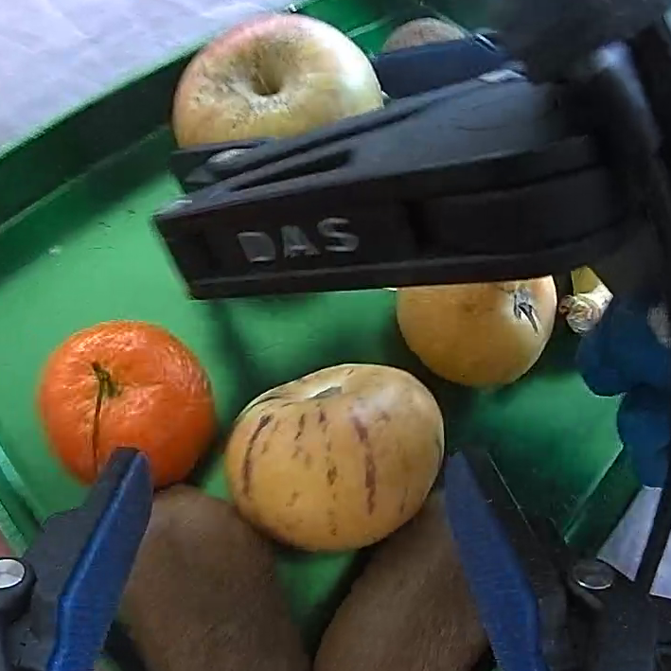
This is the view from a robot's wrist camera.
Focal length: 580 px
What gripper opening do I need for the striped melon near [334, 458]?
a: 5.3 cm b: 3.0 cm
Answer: a
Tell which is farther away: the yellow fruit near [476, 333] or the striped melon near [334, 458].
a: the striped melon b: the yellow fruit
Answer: b
